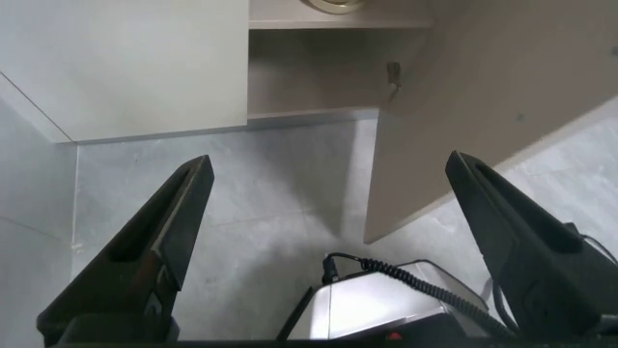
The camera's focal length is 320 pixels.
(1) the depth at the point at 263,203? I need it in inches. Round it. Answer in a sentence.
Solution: Along the camera's viewing axis, the point at 263,203 is 31 in out.
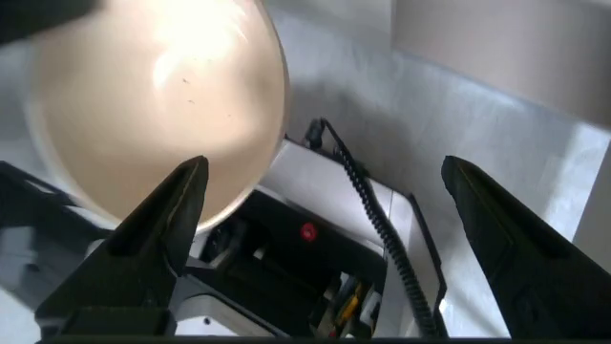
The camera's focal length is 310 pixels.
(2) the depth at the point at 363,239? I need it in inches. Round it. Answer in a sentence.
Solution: Along the camera's viewing axis, the point at 363,239 is 19 in out.
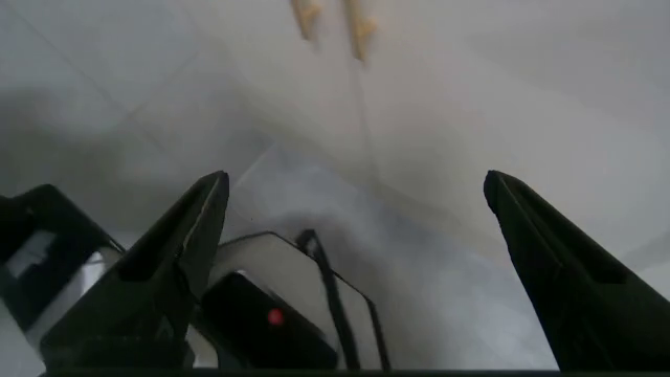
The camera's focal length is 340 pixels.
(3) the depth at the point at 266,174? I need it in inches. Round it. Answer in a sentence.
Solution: Along the camera's viewing axis, the point at 266,174 is 38 in out.
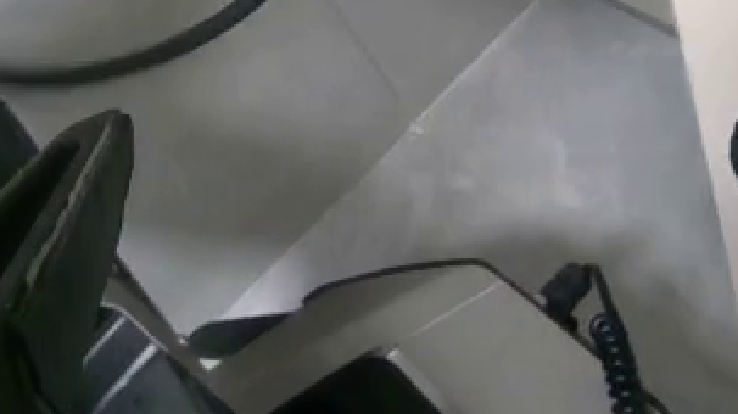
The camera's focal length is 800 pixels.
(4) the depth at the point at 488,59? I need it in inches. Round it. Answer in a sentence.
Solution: Along the camera's viewing axis, the point at 488,59 is 37 in out.
